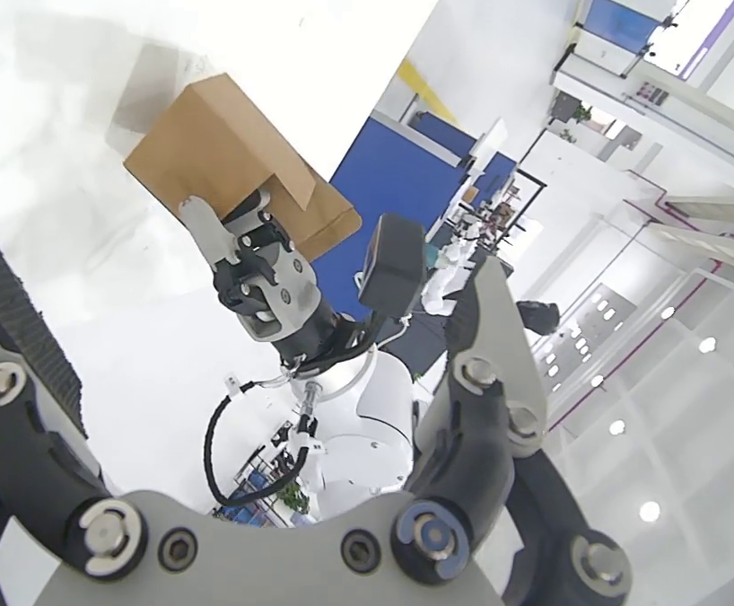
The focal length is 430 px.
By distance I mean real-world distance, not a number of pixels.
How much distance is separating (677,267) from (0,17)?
29.635 feet

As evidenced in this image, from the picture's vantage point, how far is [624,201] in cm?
741.8

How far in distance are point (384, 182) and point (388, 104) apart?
5.252 ft

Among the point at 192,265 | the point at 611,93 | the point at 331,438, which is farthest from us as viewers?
the point at 611,93

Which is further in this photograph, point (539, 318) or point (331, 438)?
point (539, 318)

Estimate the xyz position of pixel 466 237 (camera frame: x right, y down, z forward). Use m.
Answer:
(0.506, -0.343, 2.355)

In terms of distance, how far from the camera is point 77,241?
32.2 cm

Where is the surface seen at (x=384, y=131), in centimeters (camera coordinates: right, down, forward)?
(5.5, -48.8, 122.0)

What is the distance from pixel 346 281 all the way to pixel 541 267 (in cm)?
712.1

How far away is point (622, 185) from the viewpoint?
733.0cm

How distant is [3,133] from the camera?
0.687ft

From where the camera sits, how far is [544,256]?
25.567ft

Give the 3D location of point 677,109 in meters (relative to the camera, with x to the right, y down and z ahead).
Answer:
(3.920, -2.454, 5.873)

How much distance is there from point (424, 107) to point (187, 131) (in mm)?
3280

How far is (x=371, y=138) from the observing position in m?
1.223

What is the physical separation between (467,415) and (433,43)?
2.946 m

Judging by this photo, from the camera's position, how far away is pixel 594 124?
7028 millimetres

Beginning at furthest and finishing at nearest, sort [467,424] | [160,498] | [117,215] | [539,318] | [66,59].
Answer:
[539,318], [117,215], [66,59], [467,424], [160,498]

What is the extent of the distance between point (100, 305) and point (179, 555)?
43.0cm

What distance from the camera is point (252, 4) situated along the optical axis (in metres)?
0.318

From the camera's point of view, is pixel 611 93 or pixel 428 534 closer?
pixel 428 534

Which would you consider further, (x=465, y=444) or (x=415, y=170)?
(x=415, y=170)

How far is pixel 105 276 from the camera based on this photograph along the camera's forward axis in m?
0.385
